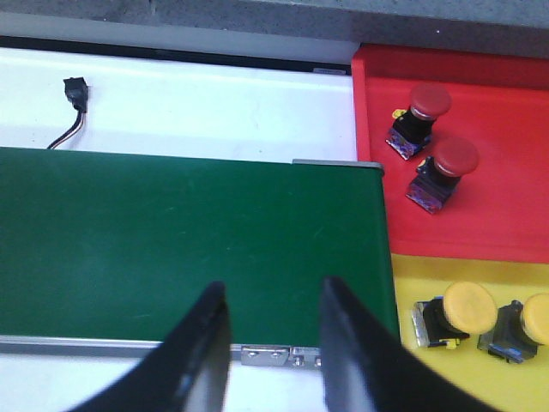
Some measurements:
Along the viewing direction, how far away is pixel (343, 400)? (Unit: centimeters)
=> roughly 9 centimetres
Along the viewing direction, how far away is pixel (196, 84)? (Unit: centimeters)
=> roughly 48 centimetres
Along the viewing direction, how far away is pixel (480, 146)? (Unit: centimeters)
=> roughly 46 centimetres
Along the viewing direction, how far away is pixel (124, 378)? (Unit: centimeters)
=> roughly 7 centimetres
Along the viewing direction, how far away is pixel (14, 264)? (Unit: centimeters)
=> roughly 30 centimetres
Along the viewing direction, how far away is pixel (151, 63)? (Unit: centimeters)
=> roughly 49 centimetres
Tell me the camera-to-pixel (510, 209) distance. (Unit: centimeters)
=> roughly 42 centimetres
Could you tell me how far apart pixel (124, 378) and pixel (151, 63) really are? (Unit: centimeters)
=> roughly 47 centimetres
